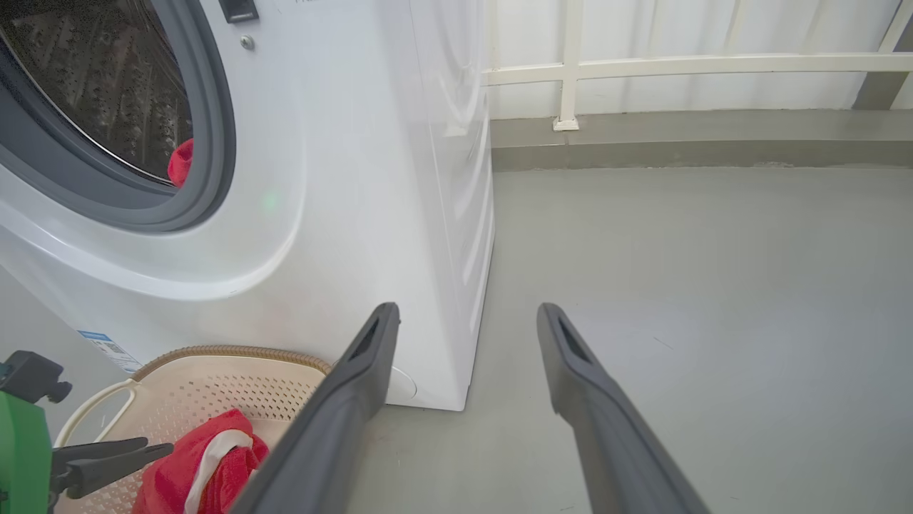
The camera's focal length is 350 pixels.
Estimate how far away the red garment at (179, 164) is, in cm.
34.2
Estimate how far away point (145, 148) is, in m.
0.54
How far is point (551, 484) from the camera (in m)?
0.41
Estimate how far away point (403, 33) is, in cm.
20.8
